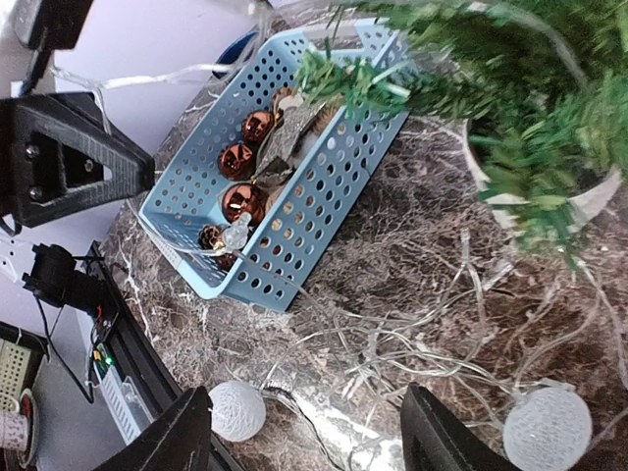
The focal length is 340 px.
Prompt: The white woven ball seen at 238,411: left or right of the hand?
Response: Left.

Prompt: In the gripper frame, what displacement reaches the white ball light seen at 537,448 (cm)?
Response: Right: 13.5 cm / down: 8.4 cm / forward: 0.8 cm.

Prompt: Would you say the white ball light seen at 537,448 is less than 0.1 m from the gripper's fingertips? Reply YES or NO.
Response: NO.

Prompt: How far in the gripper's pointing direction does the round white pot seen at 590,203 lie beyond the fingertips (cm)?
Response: Roughly 7.3 cm.

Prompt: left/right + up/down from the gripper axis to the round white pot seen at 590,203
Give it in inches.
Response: Right: 6.3 in / up: 1.7 in.

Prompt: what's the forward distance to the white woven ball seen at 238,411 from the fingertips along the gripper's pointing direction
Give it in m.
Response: Roughly 0.086 m.

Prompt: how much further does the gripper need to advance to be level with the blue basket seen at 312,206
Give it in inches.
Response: Roughly 7.1 in.

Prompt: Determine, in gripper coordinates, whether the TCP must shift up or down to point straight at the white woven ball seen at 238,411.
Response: Down.

